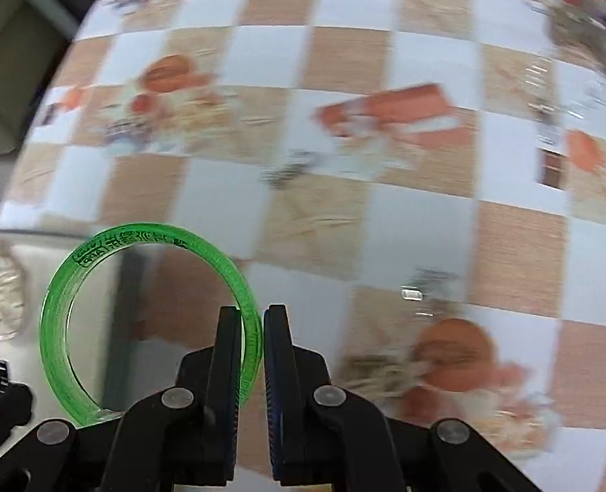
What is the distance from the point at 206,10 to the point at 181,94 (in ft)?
0.313

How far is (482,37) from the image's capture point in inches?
10.17

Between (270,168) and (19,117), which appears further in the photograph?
(19,117)

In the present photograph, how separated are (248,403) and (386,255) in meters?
0.121

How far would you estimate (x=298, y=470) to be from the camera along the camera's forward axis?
67 mm

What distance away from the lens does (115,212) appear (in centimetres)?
28.2

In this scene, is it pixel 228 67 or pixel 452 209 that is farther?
pixel 228 67

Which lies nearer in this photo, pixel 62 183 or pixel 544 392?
pixel 544 392

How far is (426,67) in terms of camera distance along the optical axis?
0.262 m

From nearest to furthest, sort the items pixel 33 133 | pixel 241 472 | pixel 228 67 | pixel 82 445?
pixel 82 445
pixel 241 472
pixel 228 67
pixel 33 133

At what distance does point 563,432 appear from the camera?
190 mm

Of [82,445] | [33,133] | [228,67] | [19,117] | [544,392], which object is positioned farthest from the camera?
[19,117]

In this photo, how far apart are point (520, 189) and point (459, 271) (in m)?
0.069

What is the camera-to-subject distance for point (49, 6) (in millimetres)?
730

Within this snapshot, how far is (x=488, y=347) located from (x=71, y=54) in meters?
0.458

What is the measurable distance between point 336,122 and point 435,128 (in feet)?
0.222

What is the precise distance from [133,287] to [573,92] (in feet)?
1.136

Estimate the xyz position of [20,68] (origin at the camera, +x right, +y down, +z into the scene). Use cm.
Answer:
(-75.2, -47.8, 81.5)

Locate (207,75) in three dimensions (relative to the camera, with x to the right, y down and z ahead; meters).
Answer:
(-0.074, -0.137, 0.296)

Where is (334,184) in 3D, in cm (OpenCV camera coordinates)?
(2.0, -3.9, 25.5)

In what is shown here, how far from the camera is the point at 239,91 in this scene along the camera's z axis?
286 millimetres

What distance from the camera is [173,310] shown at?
0.835 ft

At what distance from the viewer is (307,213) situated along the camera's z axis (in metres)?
0.253
